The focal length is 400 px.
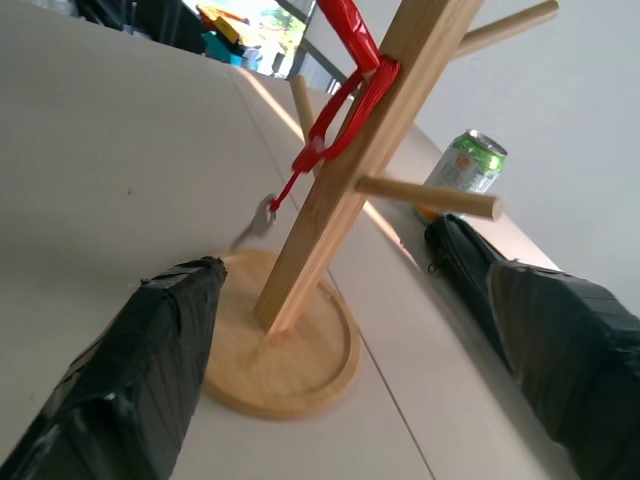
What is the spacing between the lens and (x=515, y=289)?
90 mm

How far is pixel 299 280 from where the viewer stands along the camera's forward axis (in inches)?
8.77

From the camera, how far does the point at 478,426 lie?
0.913 feet

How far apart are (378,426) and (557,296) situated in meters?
0.20

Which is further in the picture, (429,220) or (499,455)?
(429,220)

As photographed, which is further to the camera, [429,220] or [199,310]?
[429,220]

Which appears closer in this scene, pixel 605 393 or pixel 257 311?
pixel 605 393

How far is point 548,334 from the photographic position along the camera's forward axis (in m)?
0.08

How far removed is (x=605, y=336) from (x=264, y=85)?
62.6 centimetres

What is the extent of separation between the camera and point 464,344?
0.35 metres

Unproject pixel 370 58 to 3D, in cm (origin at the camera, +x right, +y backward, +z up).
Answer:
(2.1, -15.1, 7.0)

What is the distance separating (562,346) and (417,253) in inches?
14.92

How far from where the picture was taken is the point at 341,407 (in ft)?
0.80

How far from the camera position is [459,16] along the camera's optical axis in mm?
158

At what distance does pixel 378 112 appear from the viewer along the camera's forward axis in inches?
6.70

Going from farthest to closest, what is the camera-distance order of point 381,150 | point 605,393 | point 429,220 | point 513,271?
point 429,220
point 381,150
point 513,271
point 605,393

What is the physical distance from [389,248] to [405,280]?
46 mm

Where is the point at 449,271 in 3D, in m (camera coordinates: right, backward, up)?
(0.146, -0.427, -0.035)

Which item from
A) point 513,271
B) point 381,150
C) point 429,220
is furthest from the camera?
point 429,220

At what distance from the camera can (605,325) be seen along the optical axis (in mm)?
65

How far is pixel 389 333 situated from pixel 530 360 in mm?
241

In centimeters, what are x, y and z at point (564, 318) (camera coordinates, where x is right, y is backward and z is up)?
(4.6, -7.2, -1.5)

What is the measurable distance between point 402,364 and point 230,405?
0.466 feet
